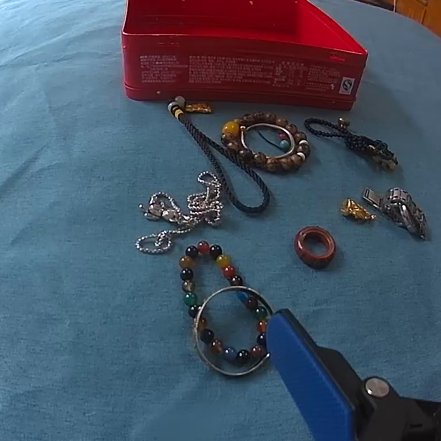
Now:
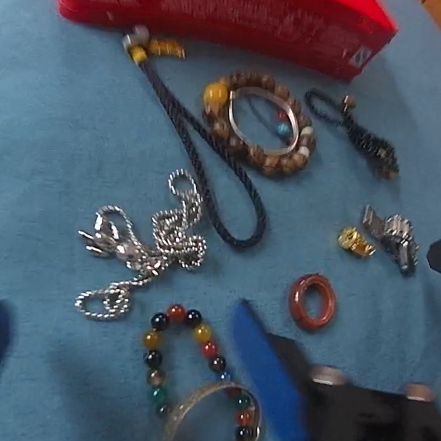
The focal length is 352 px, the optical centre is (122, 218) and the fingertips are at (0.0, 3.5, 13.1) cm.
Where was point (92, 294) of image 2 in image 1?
[146, 238]
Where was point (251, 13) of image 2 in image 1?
[250, 72]
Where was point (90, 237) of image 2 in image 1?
[146, 209]
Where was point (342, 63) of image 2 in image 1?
[334, 94]
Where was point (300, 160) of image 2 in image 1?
[296, 160]
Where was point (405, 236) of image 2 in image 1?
[403, 201]
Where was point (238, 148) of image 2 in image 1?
[245, 155]
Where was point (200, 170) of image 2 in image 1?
[220, 172]
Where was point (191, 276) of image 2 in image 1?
[216, 230]
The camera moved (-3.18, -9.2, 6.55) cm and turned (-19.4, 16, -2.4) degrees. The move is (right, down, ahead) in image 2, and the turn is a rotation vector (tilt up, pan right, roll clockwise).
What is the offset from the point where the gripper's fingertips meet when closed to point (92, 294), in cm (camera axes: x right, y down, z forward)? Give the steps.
Same point in image 1: (146, 238)
Lens distortion: small
With the camera's turn undone = (146, 238) rotated by (19.4, -16, 2.4) degrees = (46, 113)
Shift in y = 113 - 294 = -181 px
Pixels from centre = 113 - 218 = -105 px
Depth = (focal length * move down - pixels from centre * move ahead) / shift = (352 * (-9.2) - (-105) * 6.55) / (-181) = (-3238.4 - (-687.75)) / (-181) = -2550.65 / (-181) = 14.1 cm
Right of the camera = (x - centre x) * depth / focal length = (92 - 122) * 14.1 / 352 = -1.2 cm
Down from the camera = (y - centre y) * depth / focal length = (294 - 218) * 14.1 / 352 = 3.0 cm
From the fingertips = (right, down, depth) - fingertips = (-1.2, 3.0, 14.1) - (0.0, 3.5, 13.1) = (-1.2, -0.5, 1.0) cm
Between the fingers? maybe
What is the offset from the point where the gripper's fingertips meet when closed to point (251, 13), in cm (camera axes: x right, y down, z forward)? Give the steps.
Same point in image 1: (250, 72)
Lens distortion: too large to triangulate
Depth ~ 17.9 cm
Right of the camera ~ 7.9 cm
Down from the camera ~ -12.6 cm
From the fingertips = (right, down, depth) - fingertips = (7.9, -12.6, 17.9) - (0.0, 3.5, 13.1) = (7.9, -16.1, 4.8) cm
Between the fingers? no
